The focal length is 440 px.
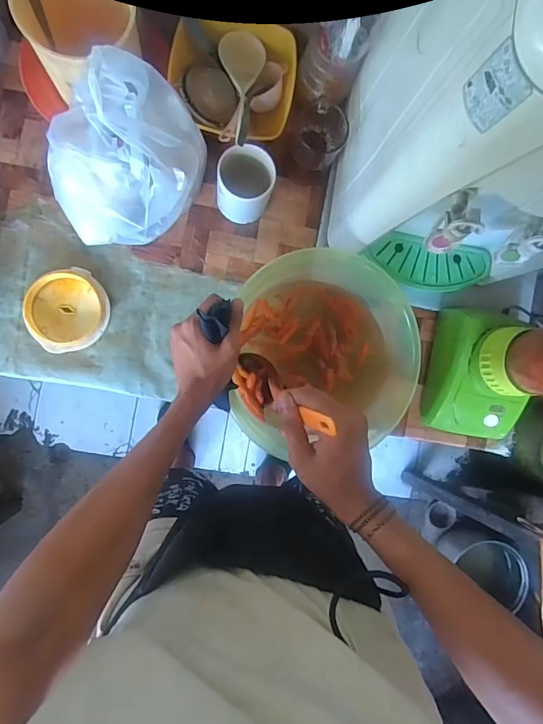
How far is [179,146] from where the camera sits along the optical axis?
561 millimetres

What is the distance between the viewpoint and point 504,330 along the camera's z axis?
65.6 cm

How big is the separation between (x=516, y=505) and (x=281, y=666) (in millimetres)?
1411

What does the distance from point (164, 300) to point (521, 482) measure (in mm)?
1389

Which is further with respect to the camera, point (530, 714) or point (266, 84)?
point (266, 84)

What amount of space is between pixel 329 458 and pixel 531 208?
31.6 centimetres

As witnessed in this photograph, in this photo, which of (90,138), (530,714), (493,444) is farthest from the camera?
(493,444)

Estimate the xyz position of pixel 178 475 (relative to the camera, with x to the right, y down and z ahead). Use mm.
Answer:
(-163, 198, 776)

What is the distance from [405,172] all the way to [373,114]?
16.2 cm

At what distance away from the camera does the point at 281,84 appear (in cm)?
65.8

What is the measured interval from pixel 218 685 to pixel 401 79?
575mm

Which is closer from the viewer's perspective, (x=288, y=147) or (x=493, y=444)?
(x=288, y=147)

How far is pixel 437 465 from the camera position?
1.606 metres

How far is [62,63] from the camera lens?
1.840 feet

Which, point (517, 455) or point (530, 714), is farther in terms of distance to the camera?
point (517, 455)

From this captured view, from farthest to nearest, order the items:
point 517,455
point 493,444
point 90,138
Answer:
point 517,455 > point 493,444 > point 90,138

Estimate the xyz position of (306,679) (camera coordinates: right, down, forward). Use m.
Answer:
(0.026, 0.238, 0.332)

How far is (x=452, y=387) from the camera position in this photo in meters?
0.695

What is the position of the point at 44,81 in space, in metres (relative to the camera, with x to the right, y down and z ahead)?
(-0.330, -0.409, 0.646)

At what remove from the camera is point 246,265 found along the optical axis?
0.716 metres

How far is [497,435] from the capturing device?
2.429ft

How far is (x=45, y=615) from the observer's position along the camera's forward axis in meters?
0.308

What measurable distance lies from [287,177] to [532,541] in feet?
2.974
